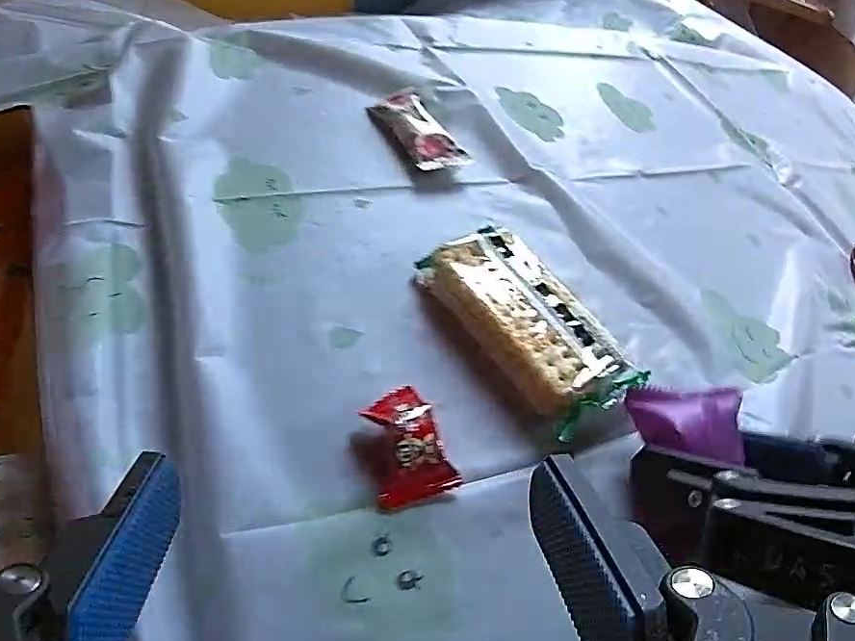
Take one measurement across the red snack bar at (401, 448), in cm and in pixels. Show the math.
Actual span ≈ 3.9 cm
Endpoints: (381, 398), (423, 500)
Span in pixels = √((423 − 381)² + (500 − 398)²) = 110 px
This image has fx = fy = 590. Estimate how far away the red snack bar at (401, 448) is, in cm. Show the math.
Distance = focal length × actual span ÷ span in pixels = 590 × 3.9 ÷ 110 = 20.9 cm
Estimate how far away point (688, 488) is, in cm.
15.8
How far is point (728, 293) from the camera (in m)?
0.285
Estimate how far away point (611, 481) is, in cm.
20.5
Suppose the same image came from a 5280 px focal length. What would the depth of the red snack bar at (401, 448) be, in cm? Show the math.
Distance = focal length × actual span ÷ span in pixels = 5280 × 3.9 ÷ 110 = 187.2 cm
